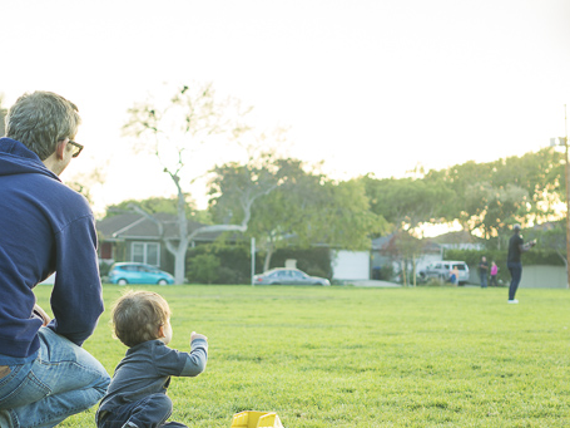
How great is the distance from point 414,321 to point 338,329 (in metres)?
1.83

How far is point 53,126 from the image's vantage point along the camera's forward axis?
308 cm

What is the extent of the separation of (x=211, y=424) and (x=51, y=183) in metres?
1.81

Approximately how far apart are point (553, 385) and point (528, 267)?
1974 inches

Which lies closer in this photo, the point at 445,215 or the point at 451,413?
the point at 451,413

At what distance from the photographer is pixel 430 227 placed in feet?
215

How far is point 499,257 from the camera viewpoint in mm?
50050

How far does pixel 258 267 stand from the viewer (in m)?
48.8

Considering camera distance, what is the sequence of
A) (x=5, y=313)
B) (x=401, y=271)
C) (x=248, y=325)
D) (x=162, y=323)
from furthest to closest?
(x=401, y=271)
(x=248, y=325)
(x=162, y=323)
(x=5, y=313)

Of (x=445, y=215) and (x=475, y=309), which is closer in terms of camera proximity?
(x=475, y=309)

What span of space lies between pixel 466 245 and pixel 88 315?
206ft

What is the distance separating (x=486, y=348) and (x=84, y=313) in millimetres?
5712

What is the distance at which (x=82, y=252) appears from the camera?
2938mm

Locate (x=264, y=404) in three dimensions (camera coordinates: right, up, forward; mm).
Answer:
(-132, -1255, 4569)

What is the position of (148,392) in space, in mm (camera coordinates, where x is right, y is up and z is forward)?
(-716, -933, 3619)

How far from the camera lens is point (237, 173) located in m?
43.2

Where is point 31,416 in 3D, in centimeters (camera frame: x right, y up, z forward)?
(-114, -91, 308)

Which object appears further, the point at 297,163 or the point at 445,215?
the point at 445,215

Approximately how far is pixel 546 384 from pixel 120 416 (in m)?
3.38

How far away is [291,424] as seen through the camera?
4.00m

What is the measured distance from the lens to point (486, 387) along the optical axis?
5279 millimetres

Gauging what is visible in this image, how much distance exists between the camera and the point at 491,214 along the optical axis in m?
62.5

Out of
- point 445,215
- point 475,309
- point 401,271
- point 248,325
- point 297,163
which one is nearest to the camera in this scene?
point 248,325
